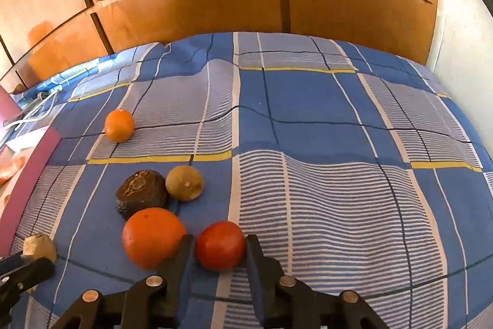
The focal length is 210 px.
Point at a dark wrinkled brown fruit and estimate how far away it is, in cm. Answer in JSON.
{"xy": [144, 189], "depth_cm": 14.2}
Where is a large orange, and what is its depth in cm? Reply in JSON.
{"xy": [152, 235], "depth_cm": 10.9}
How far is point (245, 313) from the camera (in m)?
0.10
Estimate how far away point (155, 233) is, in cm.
10.9
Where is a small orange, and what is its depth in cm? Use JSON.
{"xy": [119, 121], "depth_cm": 19.4}
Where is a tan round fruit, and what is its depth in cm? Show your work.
Pixel: (183, 181)
Opposite edges: (168, 174), (201, 191)
Apparent size = sqrt((201 - 168)**2 + (191 - 174)**2) = 37 px
Actual size ~ 2.6 cm
Distance = focal length * actual size / apparent size = 210 * 2.6 / 37 = 14.8 cm
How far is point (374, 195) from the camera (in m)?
0.13
